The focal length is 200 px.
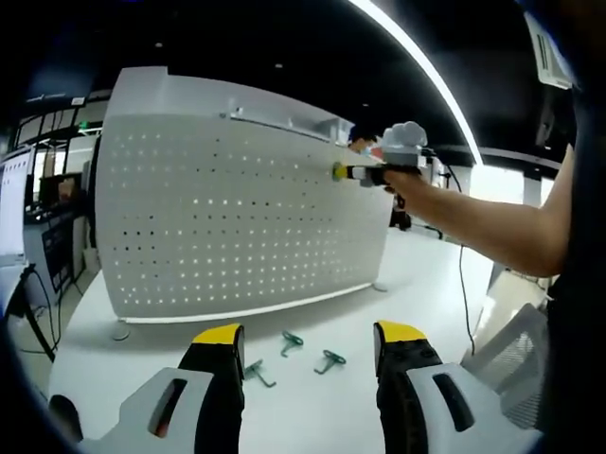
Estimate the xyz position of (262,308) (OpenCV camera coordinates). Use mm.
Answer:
(-94, 167, 407)

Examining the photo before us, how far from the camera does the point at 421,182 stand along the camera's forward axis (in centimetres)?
27.3

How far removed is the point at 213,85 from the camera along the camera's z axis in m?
2.054

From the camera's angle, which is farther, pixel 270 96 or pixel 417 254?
pixel 270 96

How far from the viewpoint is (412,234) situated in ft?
6.110

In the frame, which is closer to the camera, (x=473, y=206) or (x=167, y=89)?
(x=473, y=206)

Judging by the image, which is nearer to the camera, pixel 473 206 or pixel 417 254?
pixel 473 206

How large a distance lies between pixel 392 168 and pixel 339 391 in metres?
0.359

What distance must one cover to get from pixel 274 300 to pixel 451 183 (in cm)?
562.8

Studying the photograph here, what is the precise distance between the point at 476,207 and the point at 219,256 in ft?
1.401

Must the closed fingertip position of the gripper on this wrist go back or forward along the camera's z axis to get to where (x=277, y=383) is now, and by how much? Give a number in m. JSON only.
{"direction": "forward", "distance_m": 0.104}

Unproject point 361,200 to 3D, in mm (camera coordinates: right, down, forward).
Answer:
(139, -80, 491)

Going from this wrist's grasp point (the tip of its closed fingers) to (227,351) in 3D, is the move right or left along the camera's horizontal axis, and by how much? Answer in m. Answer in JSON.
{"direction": "left", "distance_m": 0.033}

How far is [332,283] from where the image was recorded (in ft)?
1.660

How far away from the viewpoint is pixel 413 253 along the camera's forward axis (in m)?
1.080

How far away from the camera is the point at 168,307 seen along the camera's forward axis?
0.292 m

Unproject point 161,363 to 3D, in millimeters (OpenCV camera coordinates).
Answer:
(-222, 203, 197)

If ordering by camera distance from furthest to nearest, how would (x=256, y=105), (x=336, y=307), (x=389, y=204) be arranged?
(x=256, y=105)
(x=389, y=204)
(x=336, y=307)

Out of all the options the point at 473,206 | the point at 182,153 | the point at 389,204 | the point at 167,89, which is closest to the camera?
the point at 473,206

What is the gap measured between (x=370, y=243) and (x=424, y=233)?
1937 mm

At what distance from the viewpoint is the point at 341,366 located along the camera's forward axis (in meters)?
0.274

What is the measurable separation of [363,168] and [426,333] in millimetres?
385

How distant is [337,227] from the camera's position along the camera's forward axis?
467 millimetres

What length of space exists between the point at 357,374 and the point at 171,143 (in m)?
0.470

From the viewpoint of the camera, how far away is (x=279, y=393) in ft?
0.685

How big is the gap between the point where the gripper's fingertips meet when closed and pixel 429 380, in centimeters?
9.0

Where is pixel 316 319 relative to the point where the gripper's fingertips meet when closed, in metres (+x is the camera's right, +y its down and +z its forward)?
(0.025, 0.140, 0.284)
